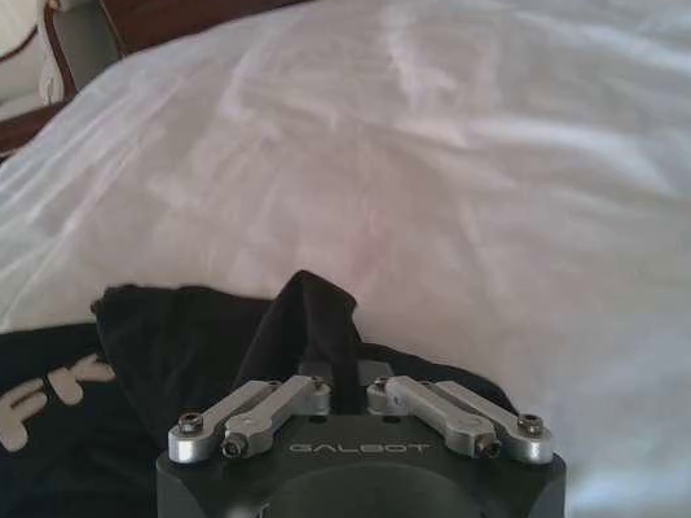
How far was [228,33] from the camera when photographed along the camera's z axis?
1.219 metres

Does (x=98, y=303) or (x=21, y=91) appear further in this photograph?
(x=21, y=91)

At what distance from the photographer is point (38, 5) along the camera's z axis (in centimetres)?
240.1

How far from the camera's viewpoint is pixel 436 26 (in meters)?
0.729

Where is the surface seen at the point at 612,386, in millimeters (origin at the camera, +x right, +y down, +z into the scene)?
(124, 60, 243)

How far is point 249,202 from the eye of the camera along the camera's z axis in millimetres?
485

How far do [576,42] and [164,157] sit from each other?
1.656 feet

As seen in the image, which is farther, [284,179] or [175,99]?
[175,99]

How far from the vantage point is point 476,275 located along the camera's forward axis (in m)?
0.334

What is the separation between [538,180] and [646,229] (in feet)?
0.296

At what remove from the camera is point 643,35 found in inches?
21.37

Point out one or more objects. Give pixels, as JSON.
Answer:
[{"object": "black T-shirt", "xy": [304, 316]}]

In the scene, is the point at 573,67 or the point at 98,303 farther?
the point at 573,67

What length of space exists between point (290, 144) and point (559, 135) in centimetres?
27.7

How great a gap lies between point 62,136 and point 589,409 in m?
0.993

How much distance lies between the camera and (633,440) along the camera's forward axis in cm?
21.9

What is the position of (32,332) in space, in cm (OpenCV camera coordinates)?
(-21.7, 5.1, 33.9)

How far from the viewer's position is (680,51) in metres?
0.495
